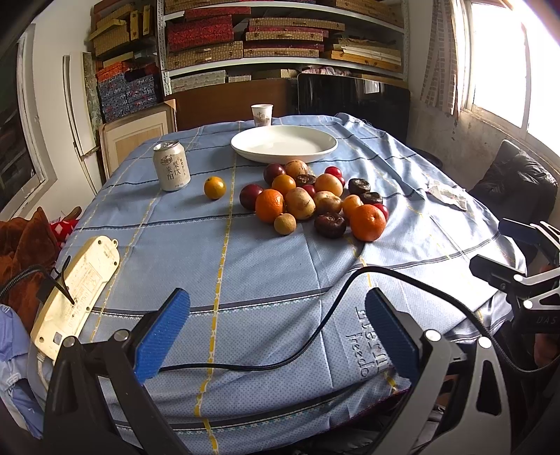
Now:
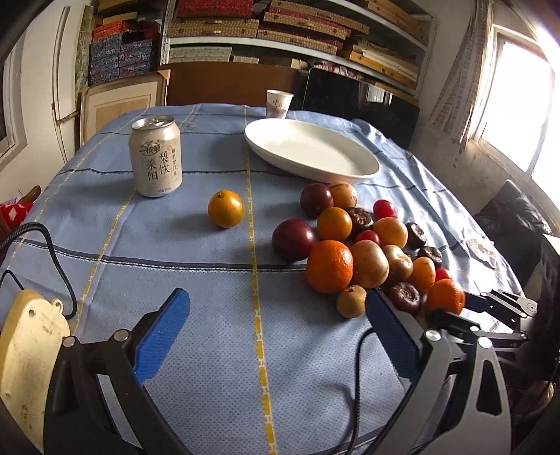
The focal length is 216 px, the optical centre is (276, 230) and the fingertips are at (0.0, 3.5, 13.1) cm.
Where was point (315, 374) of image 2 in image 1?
[252, 260]
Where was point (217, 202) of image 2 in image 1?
[207, 183]
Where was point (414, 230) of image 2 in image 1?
[357, 182]
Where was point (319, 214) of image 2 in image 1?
[272, 181]
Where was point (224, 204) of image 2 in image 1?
[211, 184]
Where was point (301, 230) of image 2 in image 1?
[255, 190]
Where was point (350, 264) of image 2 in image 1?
[279, 200]
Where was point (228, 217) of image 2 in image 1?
[215, 191]
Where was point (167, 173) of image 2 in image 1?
[179, 174]
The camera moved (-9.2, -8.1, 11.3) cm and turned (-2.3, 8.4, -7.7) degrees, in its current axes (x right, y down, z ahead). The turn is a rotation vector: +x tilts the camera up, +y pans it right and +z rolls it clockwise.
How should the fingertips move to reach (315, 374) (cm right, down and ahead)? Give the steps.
In image 1: (252, 260)
Lens distortion: too large to triangulate
Depth by eye ≈ 12.3 cm
Right of the camera ≈ 2.6 cm
Down from the camera ≈ 9.9 cm
Offset = (right, down, depth) - fingertips = (2.6, 9.9, 12.3) - (0.0, 3.5, 13.1) = (2.6, 6.4, -0.8) cm
Between the fingers? no
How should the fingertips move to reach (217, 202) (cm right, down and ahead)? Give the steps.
In image 1: (207, 183)
Lens distortion: too large to triangulate
Depth by eye ≈ 20.1 cm
Right of the camera ≈ -5.8 cm
Down from the camera ≈ -2.7 cm
Offset = (right, down, depth) - fingertips = (-5.8, -2.7, 20.1) - (0.0, 3.5, 13.1) = (-5.8, -6.2, 7.0) cm
Between the fingers? no
